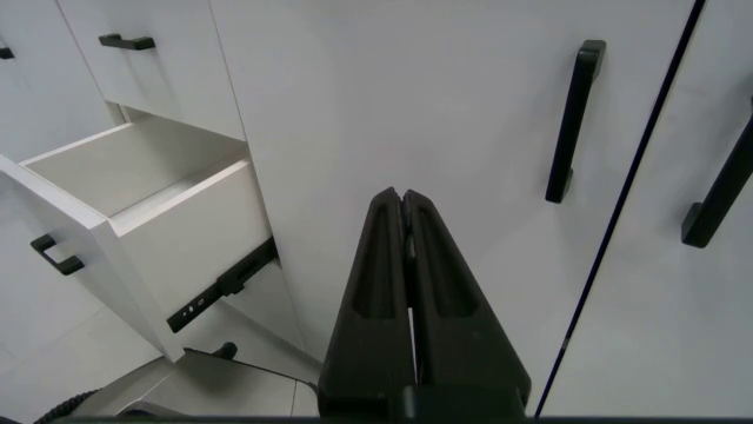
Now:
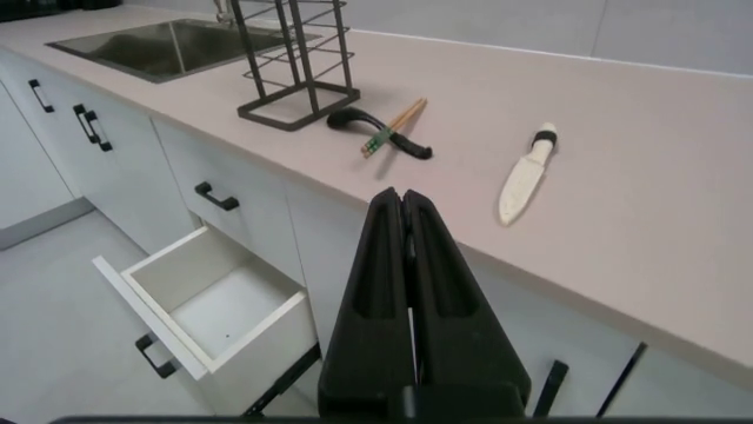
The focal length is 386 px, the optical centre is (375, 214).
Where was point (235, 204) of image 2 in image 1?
[150, 44]
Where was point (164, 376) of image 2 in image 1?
[66, 273]
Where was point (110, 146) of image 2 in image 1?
[12, 54]
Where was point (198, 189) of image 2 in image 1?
[103, 38]
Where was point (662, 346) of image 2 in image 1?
out of view
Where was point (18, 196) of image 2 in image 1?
out of view
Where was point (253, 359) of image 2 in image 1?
[180, 235]
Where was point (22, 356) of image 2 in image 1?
out of view
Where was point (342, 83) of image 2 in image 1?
out of view
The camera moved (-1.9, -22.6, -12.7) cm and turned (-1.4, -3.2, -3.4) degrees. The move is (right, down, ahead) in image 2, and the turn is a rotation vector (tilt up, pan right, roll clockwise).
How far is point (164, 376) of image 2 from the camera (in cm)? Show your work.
In image 1: (66, 273)
Lens distortion: small
Without the rotation = (66, 273) rotated by (1.4, 3.2, 3.4) degrees = (98, 244)
Shift in y = 244 - 376 = -132 px
Pixels from centre = 244 - 214 = 30 px
Depth = (focal length × move down - pixels from centre × move ahead) / shift = (386 × (-22.6) - 30 × (-12.7)) / (-132) = (-8723.6 - (-381)) / (-132) = -8342.6 / (-132) = 63.2 cm
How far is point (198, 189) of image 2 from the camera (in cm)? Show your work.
In image 1: (103, 38)
Lens distortion: small
Without the rotation = (103, 38) rotated by (1.4, 3.2, 3.4) degrees = (142, 18)
Shift in y = 18 - 189 = -171 px
Pixels from centre = 18 - 214 = -196 px
Depth = (focal length × move down - pixels from centre × move ahead) / shift = (386 × (-22.6) - (-196) × (-12.7)) / (-171) = (-8723.6 - 2489.2) / (-171) = -11212.8 / (-171) = 65.6 cm
